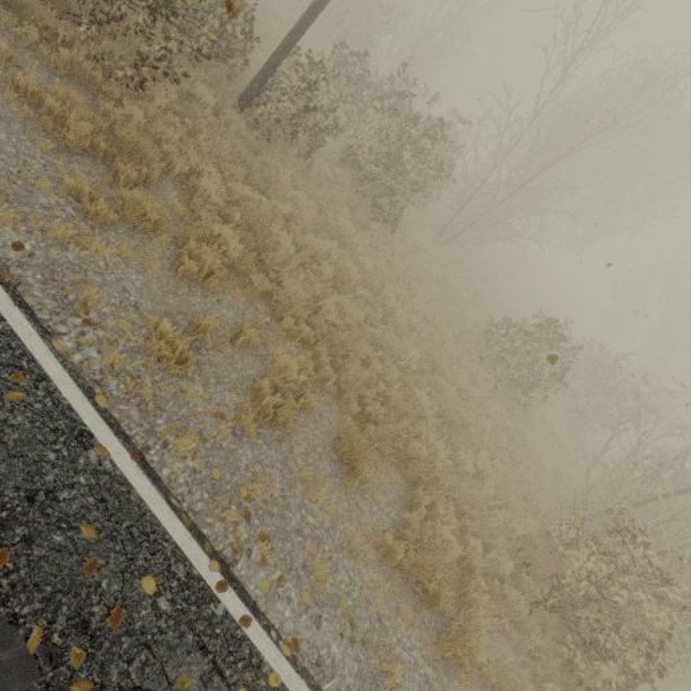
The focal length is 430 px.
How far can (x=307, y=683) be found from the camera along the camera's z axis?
4.40 m

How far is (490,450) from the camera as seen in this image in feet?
36.3

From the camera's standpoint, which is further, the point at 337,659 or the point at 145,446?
the point at 337,659

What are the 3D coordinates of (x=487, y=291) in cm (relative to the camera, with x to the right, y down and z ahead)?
(646, -250, 1981)

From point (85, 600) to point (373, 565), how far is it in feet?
12.4

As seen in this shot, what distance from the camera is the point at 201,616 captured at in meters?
3.91

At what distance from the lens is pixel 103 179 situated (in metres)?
5.90

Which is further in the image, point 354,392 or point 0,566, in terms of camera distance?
point 354,392

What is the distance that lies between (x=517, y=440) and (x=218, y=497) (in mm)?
9761

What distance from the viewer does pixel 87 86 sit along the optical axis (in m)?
6.74

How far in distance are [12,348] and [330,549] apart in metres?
4.26

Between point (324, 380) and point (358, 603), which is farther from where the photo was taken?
point (324, 380)

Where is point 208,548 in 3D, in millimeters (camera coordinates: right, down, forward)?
(-1367, 2004, 4325)

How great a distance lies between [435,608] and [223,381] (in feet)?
14.2

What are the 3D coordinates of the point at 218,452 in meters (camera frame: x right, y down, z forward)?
(-1.51, 1.26, 5.09)

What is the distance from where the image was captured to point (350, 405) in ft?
24.6

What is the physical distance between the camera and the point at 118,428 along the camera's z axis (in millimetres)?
4254

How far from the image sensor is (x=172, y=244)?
6.30 m

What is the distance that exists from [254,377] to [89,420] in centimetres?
245

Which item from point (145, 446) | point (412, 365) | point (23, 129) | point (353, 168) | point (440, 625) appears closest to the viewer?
point (145, 446)

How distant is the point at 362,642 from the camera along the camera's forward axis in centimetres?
527

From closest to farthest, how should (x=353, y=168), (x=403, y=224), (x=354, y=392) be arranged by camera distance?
(x=354, y=392)
(x=353, y=168)
(x=403, y=224)

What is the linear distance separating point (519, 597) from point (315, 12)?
11.9 metres
